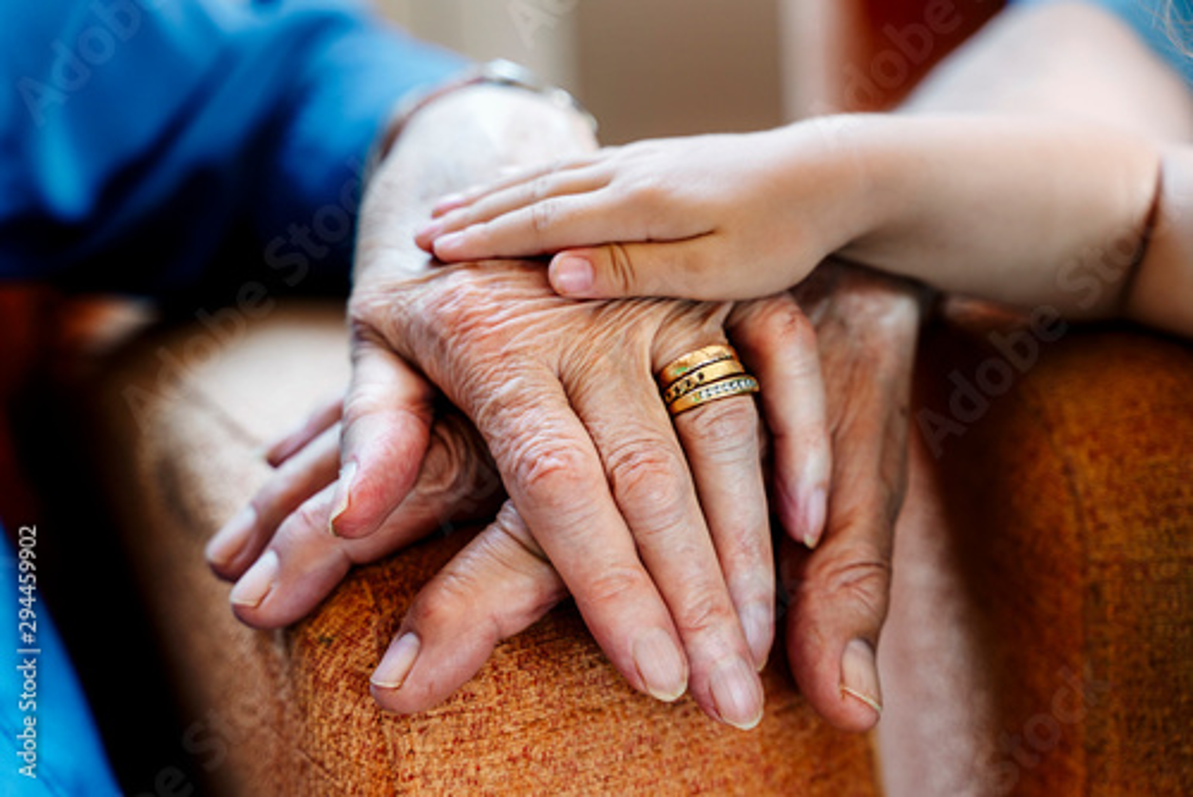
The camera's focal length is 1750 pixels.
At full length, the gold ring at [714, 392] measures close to 0.8 inches.
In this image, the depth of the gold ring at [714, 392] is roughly 15.7 inches.
